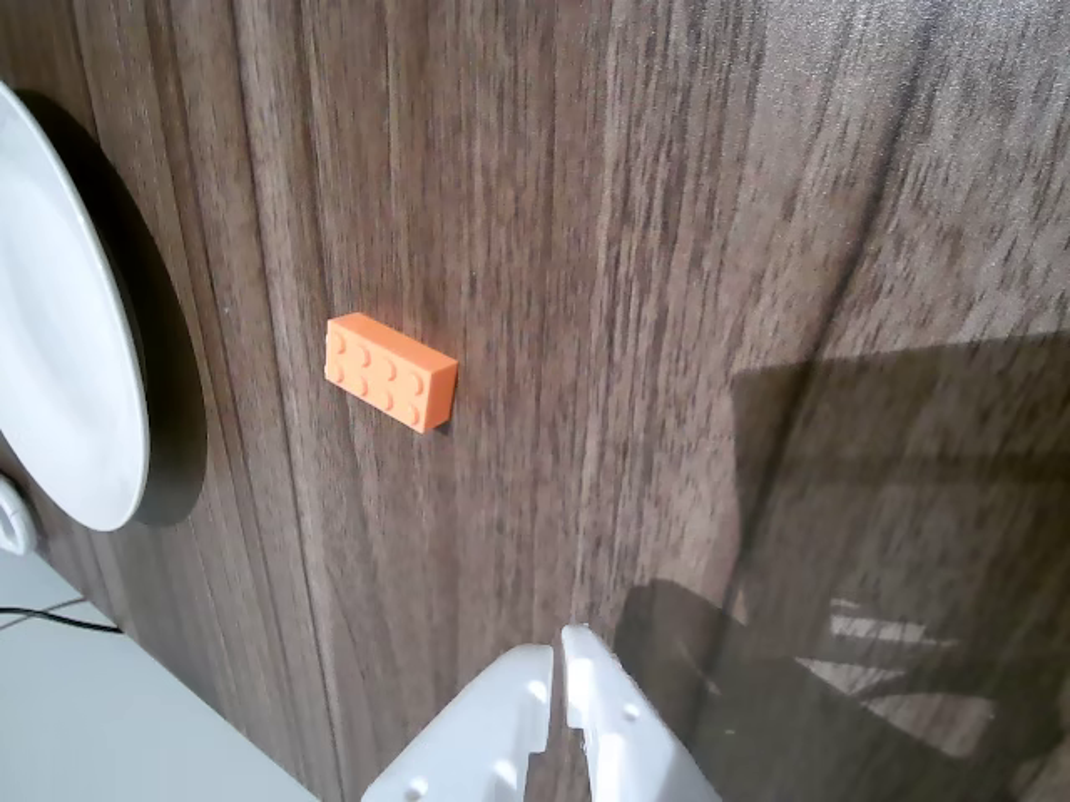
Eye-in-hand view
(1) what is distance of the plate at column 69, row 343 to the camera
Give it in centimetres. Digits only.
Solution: 25.7
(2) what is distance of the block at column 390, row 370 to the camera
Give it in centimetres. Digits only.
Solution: 14.2
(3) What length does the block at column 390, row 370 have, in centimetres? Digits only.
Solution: 3.7
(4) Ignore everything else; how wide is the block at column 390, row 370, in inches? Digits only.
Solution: 0.8
